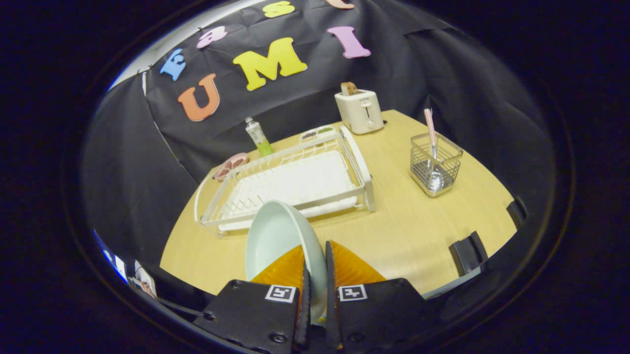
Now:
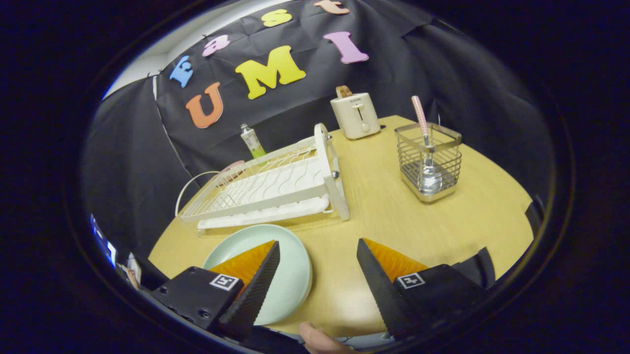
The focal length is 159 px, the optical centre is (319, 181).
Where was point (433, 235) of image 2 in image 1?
[439, 222]
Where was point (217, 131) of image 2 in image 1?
[214, 123]
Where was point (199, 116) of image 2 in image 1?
[193, 109]
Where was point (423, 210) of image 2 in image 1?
[429, 202]
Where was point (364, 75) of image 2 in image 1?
[364, 69]
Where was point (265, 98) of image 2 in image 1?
[264, 90]
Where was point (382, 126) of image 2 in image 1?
[384, 121]
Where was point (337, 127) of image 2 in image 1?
[340, 119]
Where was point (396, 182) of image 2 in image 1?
[406, 178]
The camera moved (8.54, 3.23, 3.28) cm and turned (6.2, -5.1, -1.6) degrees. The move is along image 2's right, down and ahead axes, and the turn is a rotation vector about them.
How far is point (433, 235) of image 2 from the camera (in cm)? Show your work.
In image 1: (439, 222)
Lens distortion: too large to triangulate
Depth ≈ 15.8 cm
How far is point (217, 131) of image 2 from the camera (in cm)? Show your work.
In image 1: (214, 123)
Lens distortion: too large to triangulate
Depth ≈ 79.9 cm
